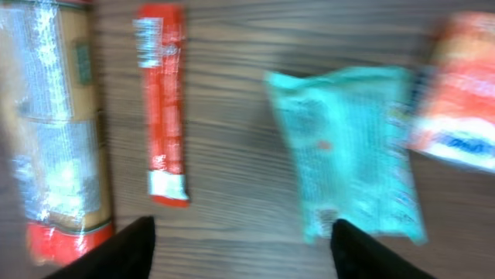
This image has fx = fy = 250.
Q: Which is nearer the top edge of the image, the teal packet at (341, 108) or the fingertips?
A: The teal packet at (341, 108) is nearer the top of the image than the fingertips.
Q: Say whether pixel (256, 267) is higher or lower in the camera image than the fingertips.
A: In the camera image, pixel (256, 267) appears lower than the fingertips.
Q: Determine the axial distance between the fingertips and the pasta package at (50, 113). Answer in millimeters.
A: Something like 102 millimeters.
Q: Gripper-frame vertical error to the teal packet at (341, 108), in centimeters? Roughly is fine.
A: Go 2 centimeters up.
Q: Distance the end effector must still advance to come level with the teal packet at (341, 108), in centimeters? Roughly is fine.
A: 8 centimeters forward.
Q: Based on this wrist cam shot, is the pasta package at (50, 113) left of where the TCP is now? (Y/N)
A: Y
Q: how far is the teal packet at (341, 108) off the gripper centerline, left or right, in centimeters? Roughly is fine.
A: Close to 6 centimeters right.
